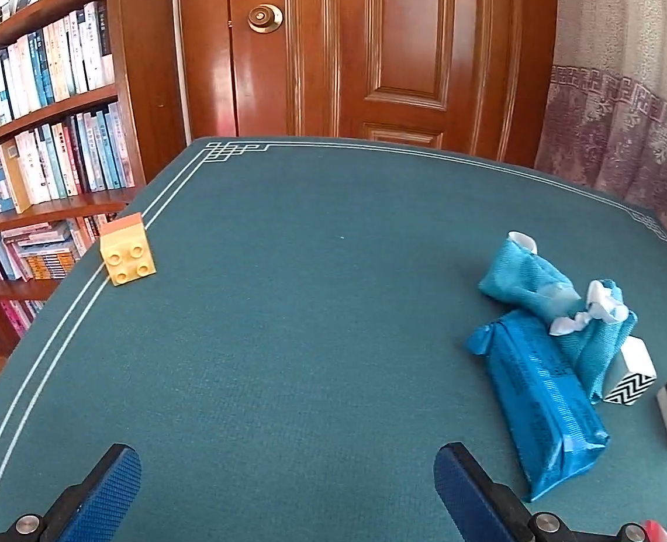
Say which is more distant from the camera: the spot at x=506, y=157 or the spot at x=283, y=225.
The spot at x=506, y=157 is deeper.
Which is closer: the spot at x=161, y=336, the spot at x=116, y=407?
The spot at x=116, y=407 is closer to the camera.
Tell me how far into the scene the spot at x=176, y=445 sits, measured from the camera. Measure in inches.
I'd say 5.2 in.
